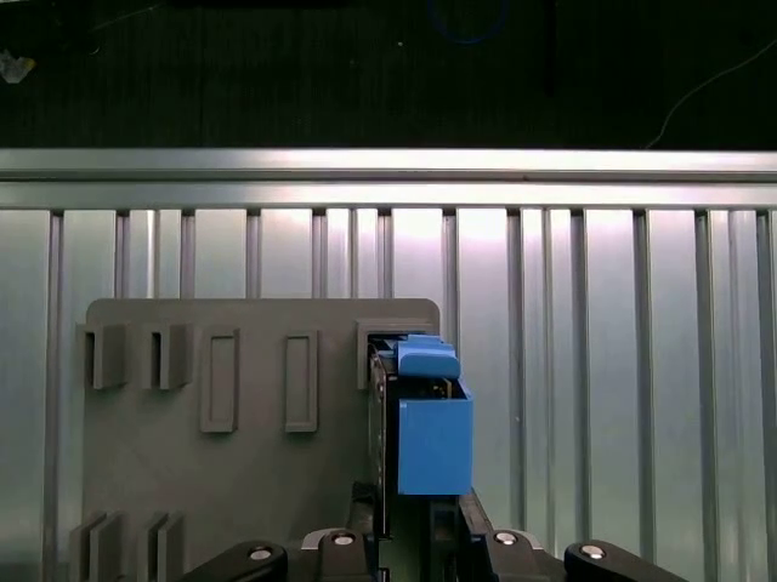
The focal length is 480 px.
gripper opening for the blue rail block at pixel (x=435, y=427):
20 mm
the blue rail block at pixel (x=435, y=427) distance to camera:
126 mm
